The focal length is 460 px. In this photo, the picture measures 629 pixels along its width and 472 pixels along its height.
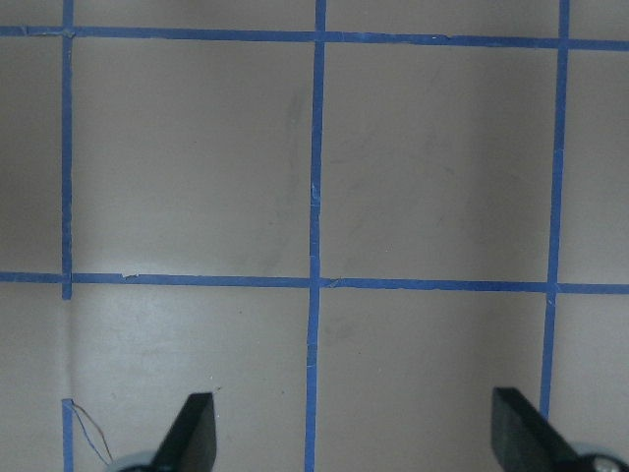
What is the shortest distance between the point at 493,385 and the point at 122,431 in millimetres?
381

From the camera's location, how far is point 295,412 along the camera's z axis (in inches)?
18.28

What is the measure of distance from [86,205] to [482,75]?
407 millimetres

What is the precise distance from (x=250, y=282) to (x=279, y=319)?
4.7cm

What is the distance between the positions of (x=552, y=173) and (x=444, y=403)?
254 millimetres

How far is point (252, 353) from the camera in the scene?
0.460 m

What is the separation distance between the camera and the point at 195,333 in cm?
45.9

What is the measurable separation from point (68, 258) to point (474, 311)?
0.408 metres

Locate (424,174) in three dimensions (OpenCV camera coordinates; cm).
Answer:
(10.6, -6.1, 45.0)

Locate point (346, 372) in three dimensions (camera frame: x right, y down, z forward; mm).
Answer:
(30, 138, 462)

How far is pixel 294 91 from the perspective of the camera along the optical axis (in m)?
0.444

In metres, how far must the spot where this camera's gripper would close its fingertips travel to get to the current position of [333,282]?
0.297

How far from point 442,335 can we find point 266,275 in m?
0.187

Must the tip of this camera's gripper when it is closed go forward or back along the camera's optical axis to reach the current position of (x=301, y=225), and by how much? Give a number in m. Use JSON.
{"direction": "forward", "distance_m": 0.292}

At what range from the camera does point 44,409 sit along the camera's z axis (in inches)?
18.18

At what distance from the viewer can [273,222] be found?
1.483 feet

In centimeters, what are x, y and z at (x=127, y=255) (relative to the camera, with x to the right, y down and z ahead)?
(-18.7, 1.9, 45.3)

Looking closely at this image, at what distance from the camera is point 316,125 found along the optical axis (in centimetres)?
44.6

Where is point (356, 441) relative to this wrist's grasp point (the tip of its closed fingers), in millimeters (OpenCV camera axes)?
(29, 152, 306)

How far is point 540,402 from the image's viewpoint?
1.527 feet

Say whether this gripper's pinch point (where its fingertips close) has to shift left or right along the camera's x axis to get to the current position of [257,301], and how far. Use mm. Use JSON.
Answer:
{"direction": "left", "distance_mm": 71}

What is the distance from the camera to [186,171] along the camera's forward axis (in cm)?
44.8
